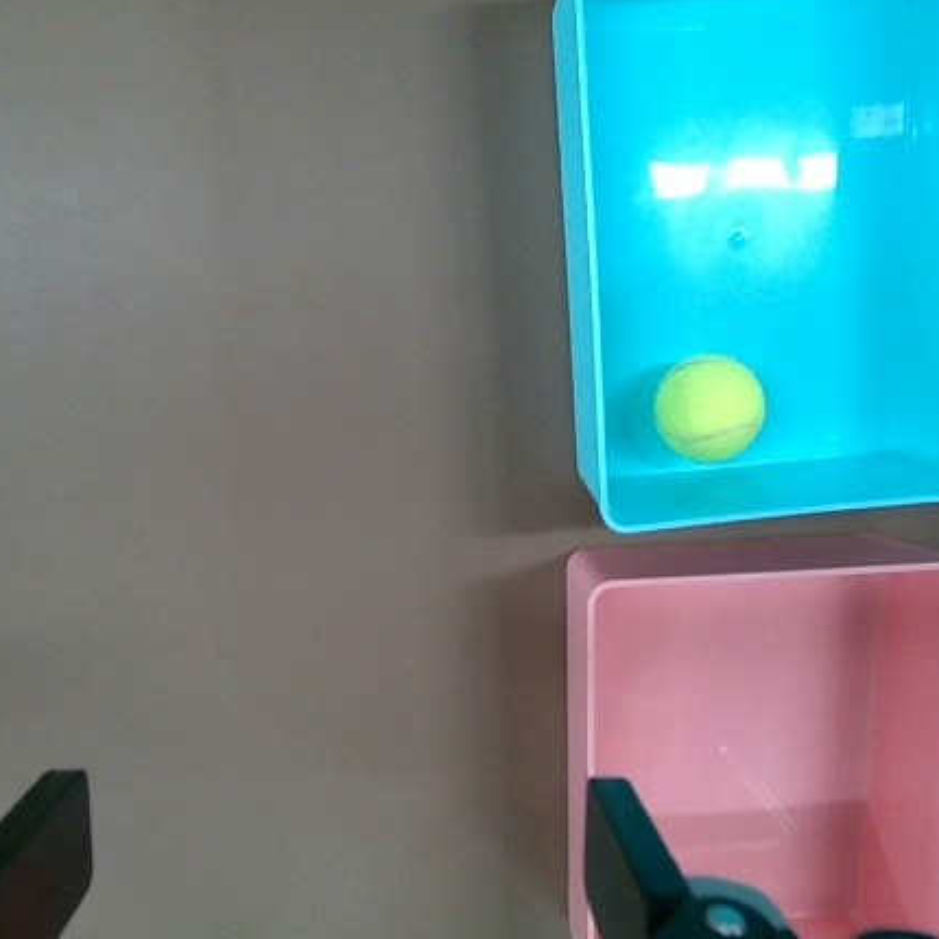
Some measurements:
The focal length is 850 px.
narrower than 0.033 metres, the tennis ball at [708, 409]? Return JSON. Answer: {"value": false}
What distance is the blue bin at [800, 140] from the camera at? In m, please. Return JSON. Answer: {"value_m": 0.532}
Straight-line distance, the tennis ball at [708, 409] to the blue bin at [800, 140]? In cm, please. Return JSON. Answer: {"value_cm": 18.8}
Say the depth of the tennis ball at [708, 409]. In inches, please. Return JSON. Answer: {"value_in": 20.0}
